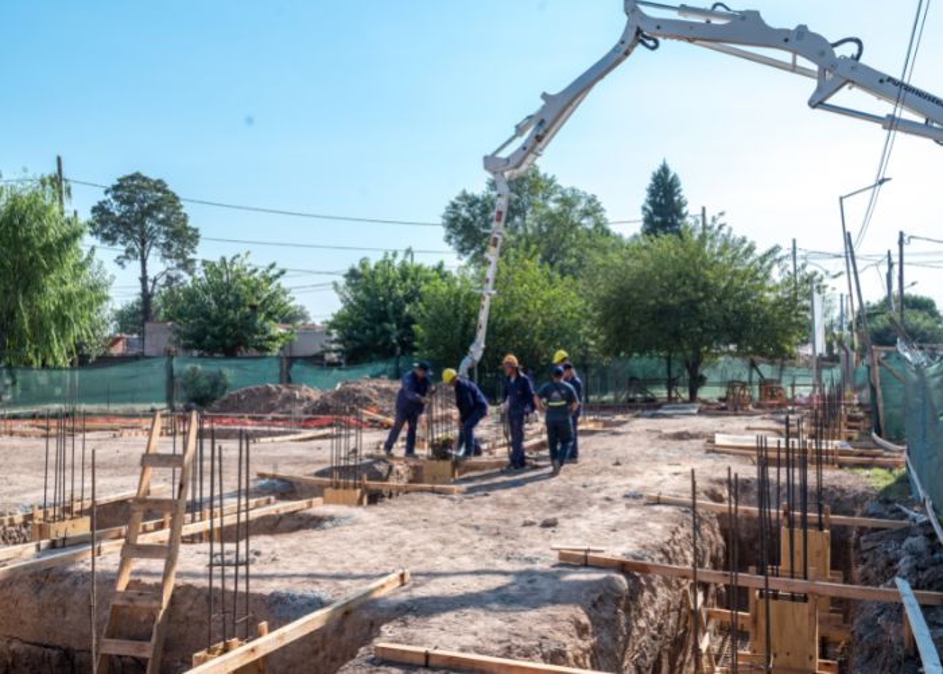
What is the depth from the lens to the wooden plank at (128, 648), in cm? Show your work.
Opposite edges: (99, 645), (151, 650)
True span parallel to the image plane ~ 30.3 cm
Span in pixels = sqrt((151 - 99)**2 + (650 - 645)**2) = 52 px
Focal length ~ 870 px
Depth = focal length * true span / span in pixels = 870 * 30.3 / 52 = 506.9 cm
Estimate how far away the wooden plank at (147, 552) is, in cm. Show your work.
Opposite edges: (121, 551), (168, 552)
True span parallel to the image plane ~ 28.6 cm
Span in pixels = sqrt((168 - 121)**2 + (552 - 551)**2) = 47 px
Depth = focal length * true span / span in pixels = 870 * 28.6 / 47 = 529.4 cm
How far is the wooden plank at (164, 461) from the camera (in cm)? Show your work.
Opposite edges: (141, 460), (183, 461)
True span parallel to the image plane ~ 25.9 cm
Span in pixels = sqrt((183 - 141)**2 + (461 - 460)**2) = 42 px
Depth = focal length * true span / span in pixels = 870 * 25.9 / 42 = 536.5 cm
